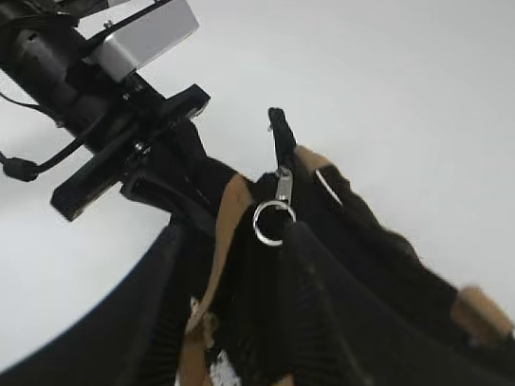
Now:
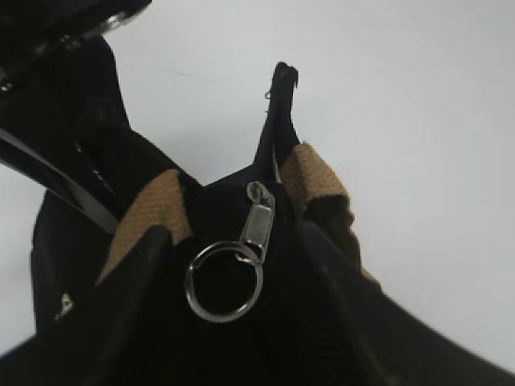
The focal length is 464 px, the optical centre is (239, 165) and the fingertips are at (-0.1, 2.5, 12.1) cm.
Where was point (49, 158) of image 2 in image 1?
[174, 187]
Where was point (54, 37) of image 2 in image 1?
[164, 123]
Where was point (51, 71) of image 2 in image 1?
[167, 139]
